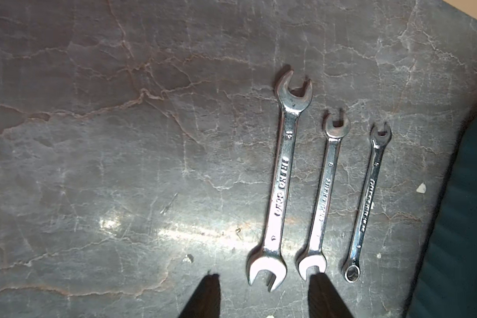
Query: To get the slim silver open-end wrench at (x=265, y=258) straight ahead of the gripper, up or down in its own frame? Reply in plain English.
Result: In the gripper frame, pointing straight at the slim silver open-end wrench at (x=265, y=258) requires the gripper to move down.
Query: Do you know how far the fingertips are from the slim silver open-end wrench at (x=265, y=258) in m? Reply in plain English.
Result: Around 0.105 metres to the slim silver open-end wrench at (x=265, y=258).
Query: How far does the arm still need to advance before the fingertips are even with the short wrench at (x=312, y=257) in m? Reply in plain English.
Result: Roughly 0.078 metres.
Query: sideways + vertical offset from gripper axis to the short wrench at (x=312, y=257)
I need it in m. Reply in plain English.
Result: To center the short wrench at (x=312, y=257) on the tool axis, the gripper moves 0.036 metres to the right and 0.080 metres down.
